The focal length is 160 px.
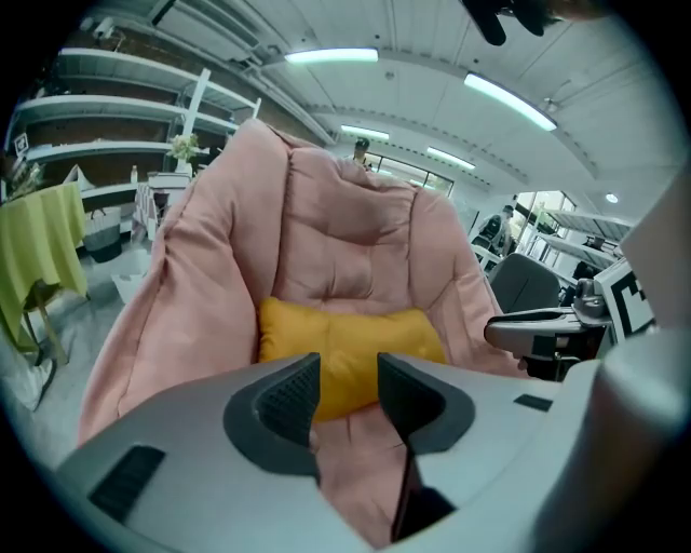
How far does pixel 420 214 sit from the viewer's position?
44.5cm

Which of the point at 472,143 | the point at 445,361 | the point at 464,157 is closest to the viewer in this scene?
the point at 445,361

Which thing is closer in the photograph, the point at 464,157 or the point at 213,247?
the point at 213,247

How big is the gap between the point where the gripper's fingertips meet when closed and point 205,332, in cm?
14.3

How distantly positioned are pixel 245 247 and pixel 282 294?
11.7 centimetres

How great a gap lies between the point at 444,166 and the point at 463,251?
16.896 feet

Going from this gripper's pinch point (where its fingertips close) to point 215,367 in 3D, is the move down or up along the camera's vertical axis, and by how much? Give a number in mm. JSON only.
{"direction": "down", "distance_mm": 34}

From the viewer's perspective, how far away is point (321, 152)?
0.33m

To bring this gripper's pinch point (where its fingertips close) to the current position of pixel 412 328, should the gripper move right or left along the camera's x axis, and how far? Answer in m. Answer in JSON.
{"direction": "right", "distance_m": 0.107}

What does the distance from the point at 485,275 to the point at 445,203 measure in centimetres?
24.5

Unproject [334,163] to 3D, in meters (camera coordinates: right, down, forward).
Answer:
(-0.031, -0.258, 0.337)

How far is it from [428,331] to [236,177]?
414mm

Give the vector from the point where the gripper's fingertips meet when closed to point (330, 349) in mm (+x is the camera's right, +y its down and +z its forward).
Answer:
(-29, 41, 86)

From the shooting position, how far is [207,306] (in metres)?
0.14

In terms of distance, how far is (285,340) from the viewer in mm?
183

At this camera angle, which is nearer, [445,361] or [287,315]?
[287,315]

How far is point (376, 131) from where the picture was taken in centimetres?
314.5

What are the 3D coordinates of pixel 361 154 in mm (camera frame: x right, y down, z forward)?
(164, -1473, 1751)

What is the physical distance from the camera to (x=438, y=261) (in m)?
0.39

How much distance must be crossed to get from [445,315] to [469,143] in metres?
4.44

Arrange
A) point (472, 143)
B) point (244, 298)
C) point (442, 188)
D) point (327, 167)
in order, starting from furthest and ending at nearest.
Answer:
point (442, 188)
point (472, 143)
point (327, 167)
point (244, 298)

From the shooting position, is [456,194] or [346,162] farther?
[456,194]

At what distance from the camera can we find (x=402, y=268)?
426mm

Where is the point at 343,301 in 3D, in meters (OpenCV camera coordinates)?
(-0.009, 0.065, 0.385)

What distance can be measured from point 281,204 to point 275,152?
0.11 meters

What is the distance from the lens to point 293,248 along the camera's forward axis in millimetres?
320

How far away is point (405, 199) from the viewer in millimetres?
419
